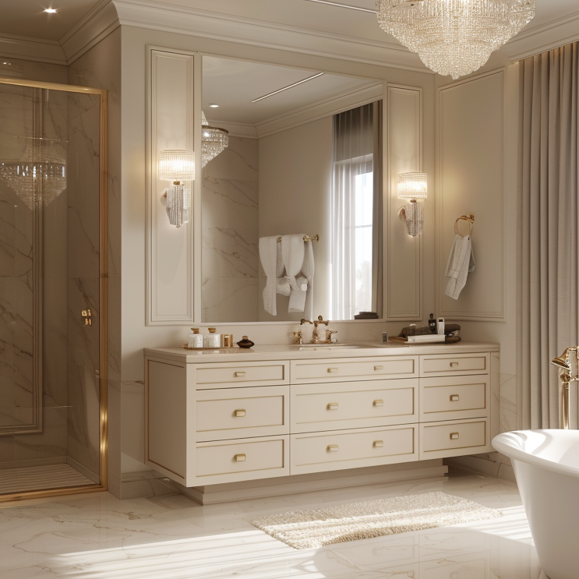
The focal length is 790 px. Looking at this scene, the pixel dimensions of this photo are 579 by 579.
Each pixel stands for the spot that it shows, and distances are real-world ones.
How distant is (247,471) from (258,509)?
23 cm

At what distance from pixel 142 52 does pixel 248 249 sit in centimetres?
127

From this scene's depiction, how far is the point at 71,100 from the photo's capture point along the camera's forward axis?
4.56 metres

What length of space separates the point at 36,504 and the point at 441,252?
2.99 meters

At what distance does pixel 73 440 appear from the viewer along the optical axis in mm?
4555

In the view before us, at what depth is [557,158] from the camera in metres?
4.46

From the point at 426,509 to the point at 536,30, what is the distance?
2803mm

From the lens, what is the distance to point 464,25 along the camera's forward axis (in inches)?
114

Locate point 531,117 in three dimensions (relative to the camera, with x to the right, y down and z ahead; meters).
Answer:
(1.44, -1.03, 4.63)

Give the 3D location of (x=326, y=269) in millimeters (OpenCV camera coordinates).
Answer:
(233, -128, 4960)

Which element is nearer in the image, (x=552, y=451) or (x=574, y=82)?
(x=552, y=451)

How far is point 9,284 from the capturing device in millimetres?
4407

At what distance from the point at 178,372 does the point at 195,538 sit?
848 mm

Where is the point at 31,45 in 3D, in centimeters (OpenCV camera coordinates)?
(-163, -154, 506)

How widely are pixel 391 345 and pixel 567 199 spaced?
4.38ft

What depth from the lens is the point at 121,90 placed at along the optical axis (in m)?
4.42

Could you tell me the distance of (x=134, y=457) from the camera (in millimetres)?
4452

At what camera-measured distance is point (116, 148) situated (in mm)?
4484

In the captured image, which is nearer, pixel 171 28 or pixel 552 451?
pixel 552 451

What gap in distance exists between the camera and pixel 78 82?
5.04 meters

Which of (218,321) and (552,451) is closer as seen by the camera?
(552,451)
